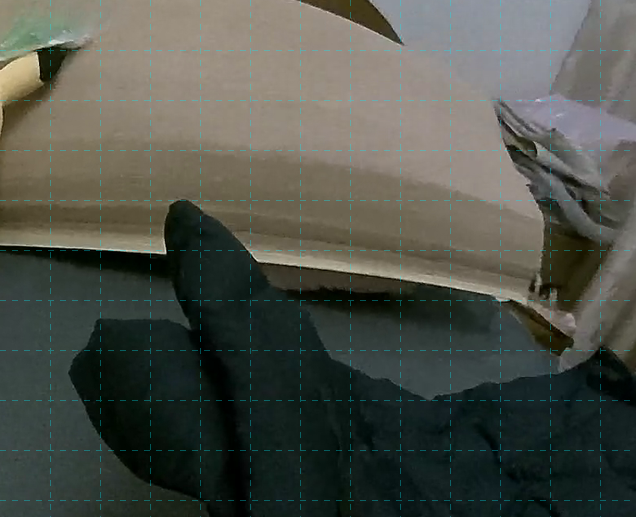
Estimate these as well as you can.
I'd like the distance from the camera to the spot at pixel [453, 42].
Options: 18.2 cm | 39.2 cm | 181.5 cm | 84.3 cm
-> 181.5 cm
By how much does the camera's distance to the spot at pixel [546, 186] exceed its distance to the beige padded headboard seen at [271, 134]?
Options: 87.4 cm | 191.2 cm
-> 87.4 cm
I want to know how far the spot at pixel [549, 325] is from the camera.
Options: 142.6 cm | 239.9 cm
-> 142.6 cm
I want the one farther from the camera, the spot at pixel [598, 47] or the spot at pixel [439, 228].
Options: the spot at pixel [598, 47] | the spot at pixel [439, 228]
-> the spot at pixel [598, 47]
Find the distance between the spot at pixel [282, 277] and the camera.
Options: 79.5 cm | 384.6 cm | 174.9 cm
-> 79.5 cm
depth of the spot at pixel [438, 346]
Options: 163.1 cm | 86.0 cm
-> 86.0 cm
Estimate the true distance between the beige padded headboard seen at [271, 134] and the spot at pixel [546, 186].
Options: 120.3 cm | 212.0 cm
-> 120.3 cm
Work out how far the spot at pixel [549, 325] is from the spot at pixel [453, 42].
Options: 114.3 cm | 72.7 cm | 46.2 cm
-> 114.3 cm
